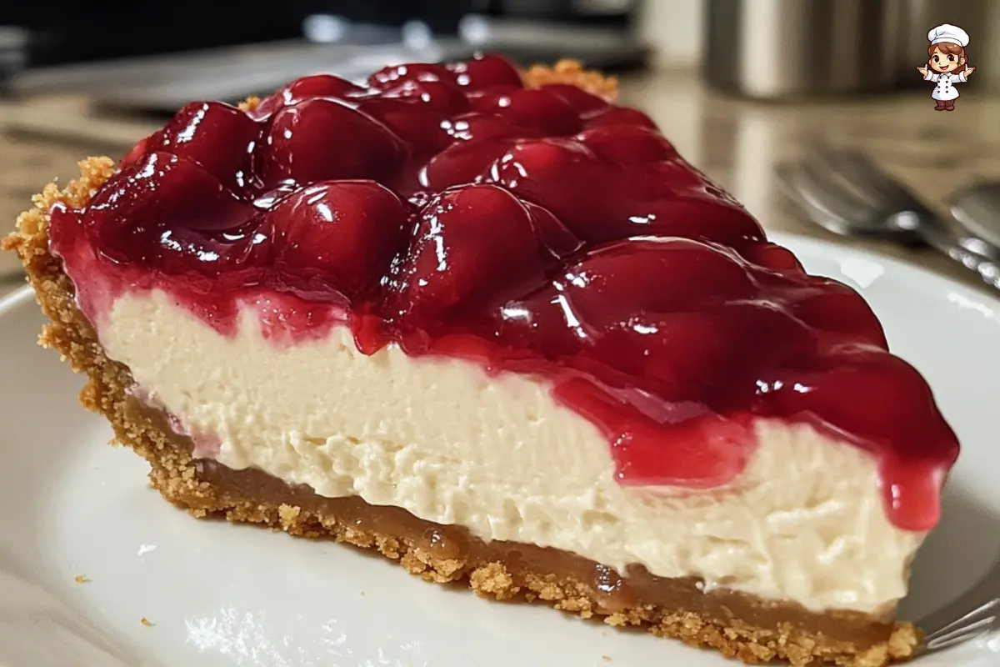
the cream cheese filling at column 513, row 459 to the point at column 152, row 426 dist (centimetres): 5.4
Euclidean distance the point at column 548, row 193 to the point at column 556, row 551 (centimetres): 4.5
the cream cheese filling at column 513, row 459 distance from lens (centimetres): 17.8
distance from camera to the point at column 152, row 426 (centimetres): 20.1
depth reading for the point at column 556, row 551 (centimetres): 18.1
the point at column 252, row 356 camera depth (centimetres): 18.8
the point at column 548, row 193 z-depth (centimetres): 18.7
